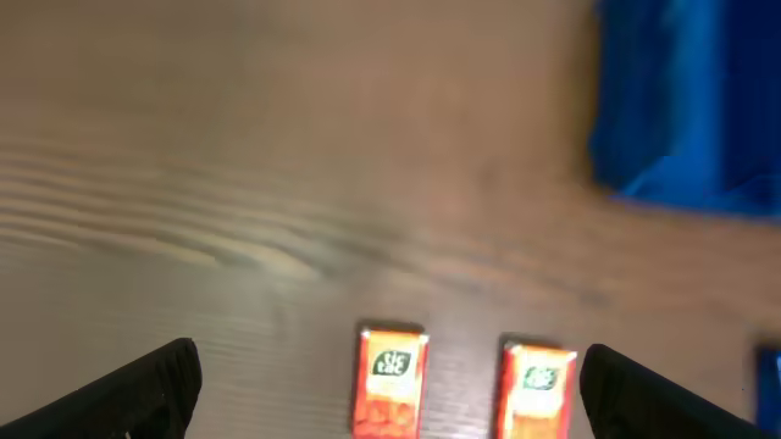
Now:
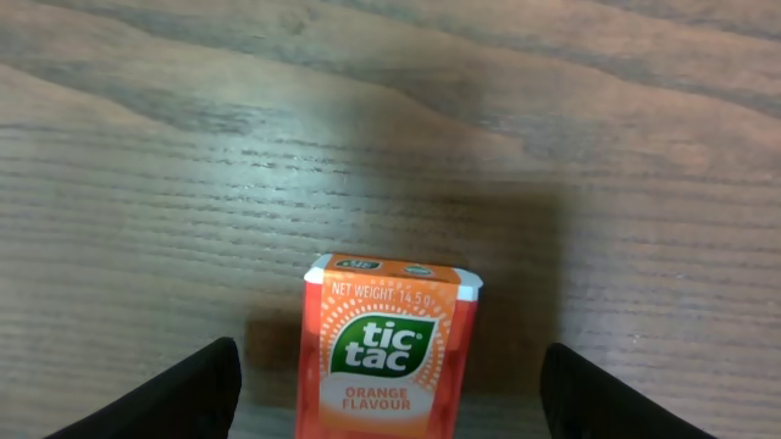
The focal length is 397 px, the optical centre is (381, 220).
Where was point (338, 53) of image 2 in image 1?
[501, 262]
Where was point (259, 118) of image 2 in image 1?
[471, 286]
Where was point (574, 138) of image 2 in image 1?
[591, 296]
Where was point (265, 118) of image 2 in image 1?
[474, 286]
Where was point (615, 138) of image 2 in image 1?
[606, 297]
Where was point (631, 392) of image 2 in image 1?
on the gripper
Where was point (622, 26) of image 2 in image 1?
[604, 255]
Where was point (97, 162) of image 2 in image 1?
[406, 302]
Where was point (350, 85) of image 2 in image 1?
[506, 275]
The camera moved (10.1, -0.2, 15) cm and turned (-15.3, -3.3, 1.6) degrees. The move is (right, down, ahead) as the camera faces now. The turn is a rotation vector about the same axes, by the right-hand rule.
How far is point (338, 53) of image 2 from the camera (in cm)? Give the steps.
In image 1: (501, 262)
Lens distortion: small
Corrected for the turn = (501, 262) rotated by (15.3, 3.3, -1.6) degrees = (527, 151)
Shift in x = 527 - 338 = 189 px
Pixels from centre = 527 - 381 = 146 px
Depth = (focal length · move right - pixels from centre · move ahead) / shift = (397 · 10.1 - 146 · 15) / 189 = (4009.7 - 2190) / 189 = 1819.7 / 189 = 9.6 cm
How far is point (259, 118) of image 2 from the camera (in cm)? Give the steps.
In image 1: (471, 286)
Lens distortion: small
Corrected for the turn = (471, 286) rotated by (15.3, 3.3, -1.6) degrees = (495, 177)
Shift in x = 495 - 259 = 236 px
Pixels from centre = 495 - 381 = 114 px
Depth = (focal length · move right - pixels from centre · move ahead) / shift = (397 · 10.1 - 114 · 15) / 236 = (4009.7 - 1710) / 236 = 2299.7 / 236 = 9.7 cm
